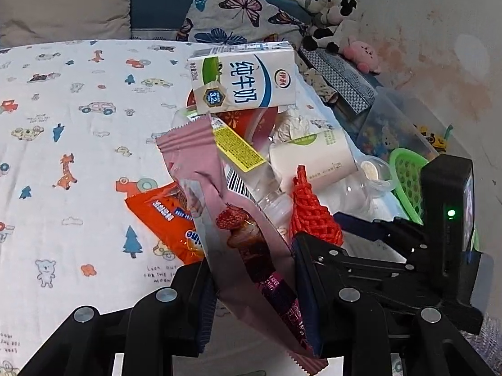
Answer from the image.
Could you work out the distance between the milk carton at 246,76 and the orange snack bag at 161,208? Reply in plain English. -> Roughly 15.3 cm.
Between the pink snack wrapper at 251,262 and the patterned bed sheet at 33,234, what's the distance? Reply in plain English. -> About 22.7 cm.
How long would the milk carton be if I held it up to a ruler? Reply in plain English. -> Roughly 10.7 cm.
